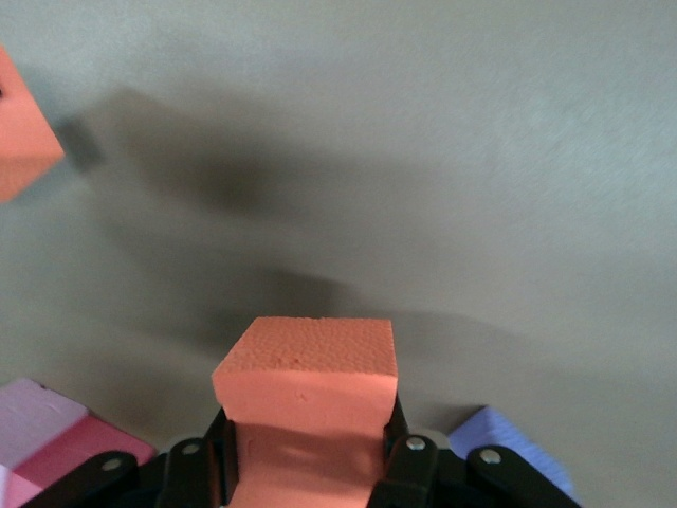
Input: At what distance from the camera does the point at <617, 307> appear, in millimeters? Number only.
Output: 215
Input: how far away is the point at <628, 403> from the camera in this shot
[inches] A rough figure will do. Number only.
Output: 9
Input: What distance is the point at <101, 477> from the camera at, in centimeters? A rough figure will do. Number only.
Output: 10
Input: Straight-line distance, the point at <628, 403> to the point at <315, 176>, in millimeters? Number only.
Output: 215
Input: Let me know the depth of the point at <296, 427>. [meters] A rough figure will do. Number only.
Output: 0.13
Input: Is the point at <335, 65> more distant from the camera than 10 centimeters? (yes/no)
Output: yes
